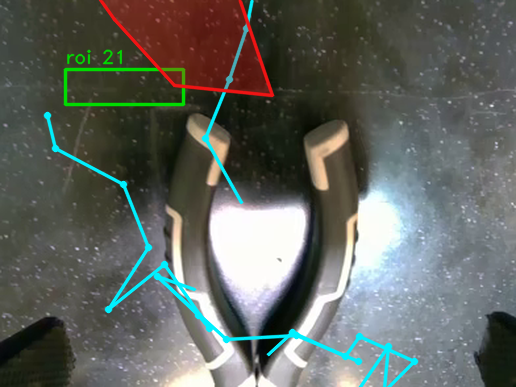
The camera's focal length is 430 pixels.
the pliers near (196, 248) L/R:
Left
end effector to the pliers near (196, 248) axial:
0.029 meters
